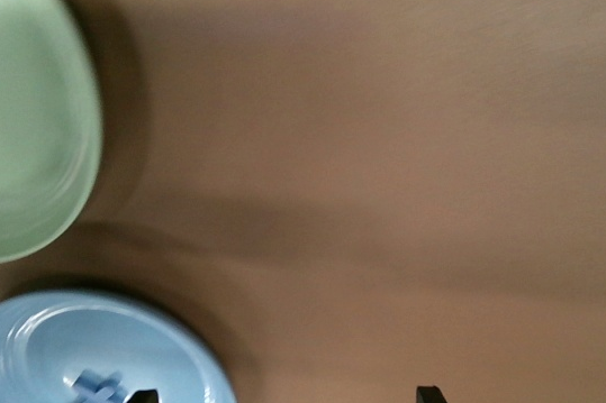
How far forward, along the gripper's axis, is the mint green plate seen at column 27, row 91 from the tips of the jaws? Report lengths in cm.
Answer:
8.0 centimeters
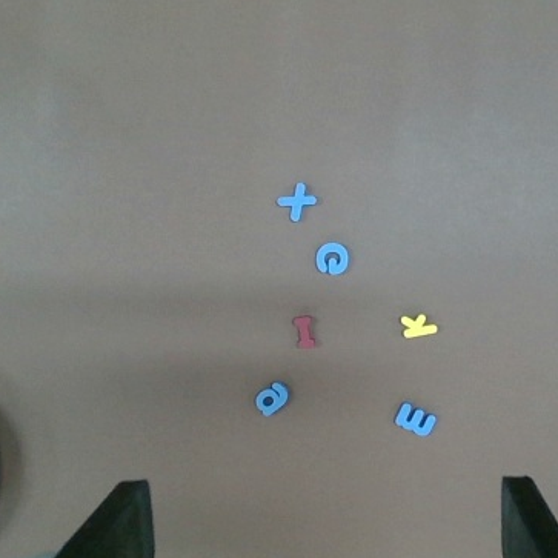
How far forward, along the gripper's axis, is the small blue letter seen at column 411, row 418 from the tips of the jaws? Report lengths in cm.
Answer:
41.7 centimeters
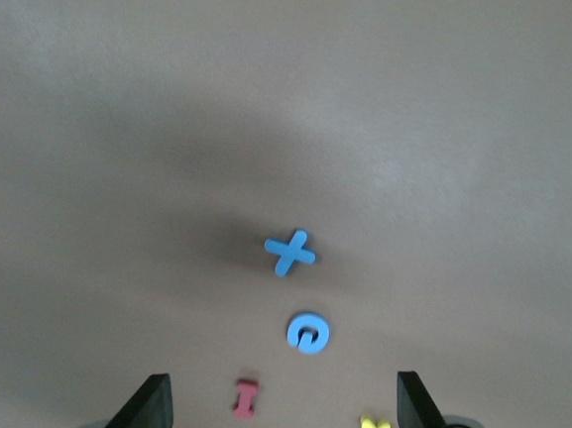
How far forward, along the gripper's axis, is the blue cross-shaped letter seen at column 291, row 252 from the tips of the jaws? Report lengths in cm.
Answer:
12.1 centimeters
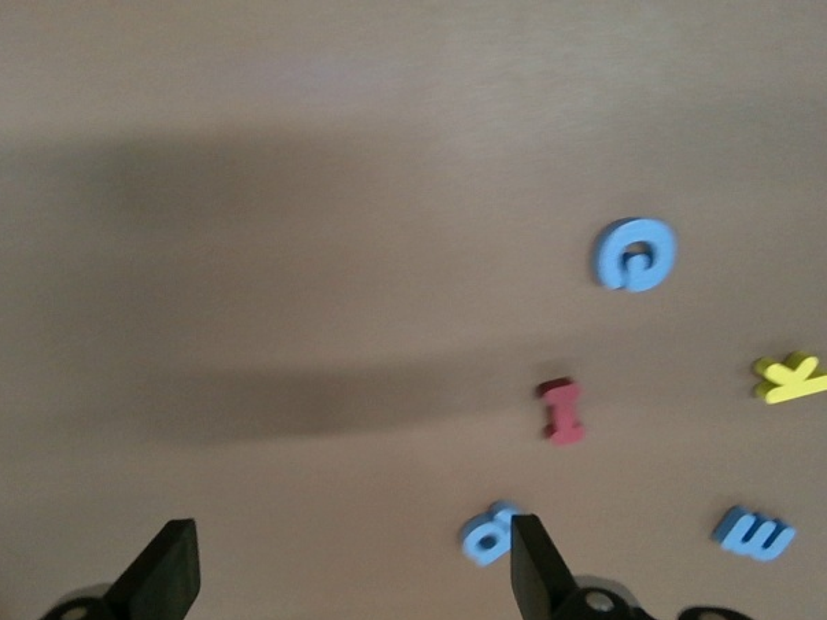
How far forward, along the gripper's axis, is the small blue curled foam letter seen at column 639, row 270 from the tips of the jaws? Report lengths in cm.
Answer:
7.5 centimeters
